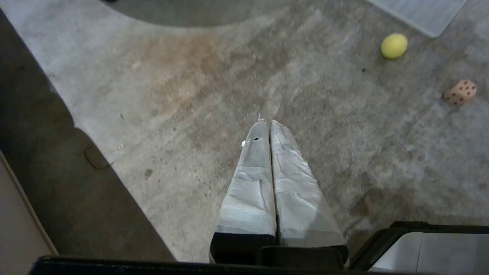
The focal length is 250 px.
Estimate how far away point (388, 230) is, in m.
0.408
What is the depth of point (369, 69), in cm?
72.3
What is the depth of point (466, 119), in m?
0.671
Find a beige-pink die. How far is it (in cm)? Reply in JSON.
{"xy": [459, 92], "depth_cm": 64.3}
